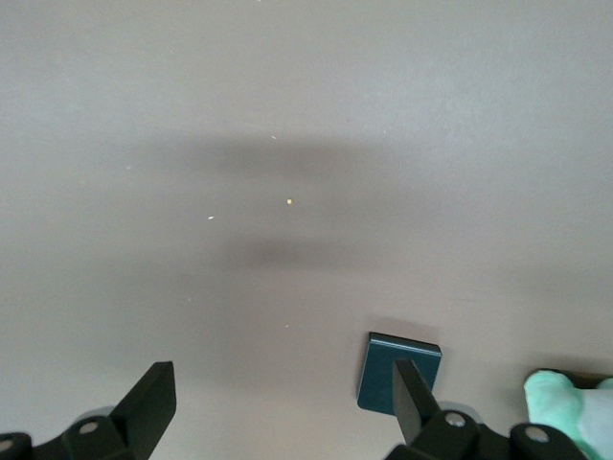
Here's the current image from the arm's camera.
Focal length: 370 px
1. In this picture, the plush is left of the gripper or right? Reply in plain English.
For the plush, it's right.
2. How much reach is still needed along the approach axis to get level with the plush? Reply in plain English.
Approximately 12.3 cm.
